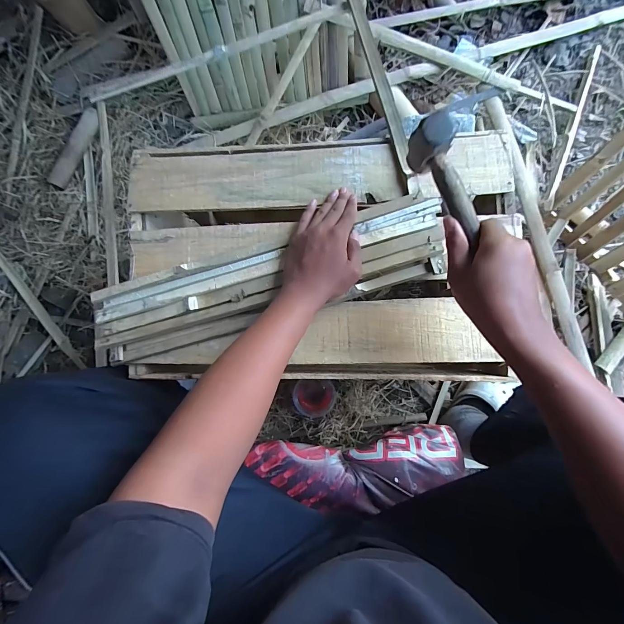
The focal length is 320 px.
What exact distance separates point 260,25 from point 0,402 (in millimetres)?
871

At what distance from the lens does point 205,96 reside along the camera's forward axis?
829 millimetres

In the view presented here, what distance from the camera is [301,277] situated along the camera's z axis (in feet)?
1.334

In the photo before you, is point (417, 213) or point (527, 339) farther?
point (417, 213)

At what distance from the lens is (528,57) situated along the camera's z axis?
2.710 ft

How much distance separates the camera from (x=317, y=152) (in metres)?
0.490

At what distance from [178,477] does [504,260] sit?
351mm

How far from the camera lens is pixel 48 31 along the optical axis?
853 millimetres

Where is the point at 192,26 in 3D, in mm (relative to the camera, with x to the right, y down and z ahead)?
(-274, -657, 725)

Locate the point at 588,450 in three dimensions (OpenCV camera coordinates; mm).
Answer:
(234, 117, 267)

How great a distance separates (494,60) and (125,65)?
1.022m

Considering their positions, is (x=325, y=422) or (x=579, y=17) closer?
(x=325, y=422)

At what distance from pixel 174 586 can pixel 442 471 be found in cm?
45.2

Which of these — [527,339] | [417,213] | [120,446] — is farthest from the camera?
[417,213]

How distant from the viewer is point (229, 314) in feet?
1.541

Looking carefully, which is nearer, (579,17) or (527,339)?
(527,339)

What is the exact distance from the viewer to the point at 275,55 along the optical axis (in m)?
0.767

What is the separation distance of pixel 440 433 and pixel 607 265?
0.549 meters

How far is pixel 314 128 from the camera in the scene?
2.914 feet

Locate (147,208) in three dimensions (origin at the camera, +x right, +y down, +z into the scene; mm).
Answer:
(-258, -163, 495)

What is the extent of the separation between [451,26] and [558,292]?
75.4cm

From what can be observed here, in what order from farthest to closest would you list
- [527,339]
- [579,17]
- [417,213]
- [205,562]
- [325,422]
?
[579,17] > [325,422] > [417,213] > [527,339] > [205,562]

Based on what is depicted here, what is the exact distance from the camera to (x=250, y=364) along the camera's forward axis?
327mm
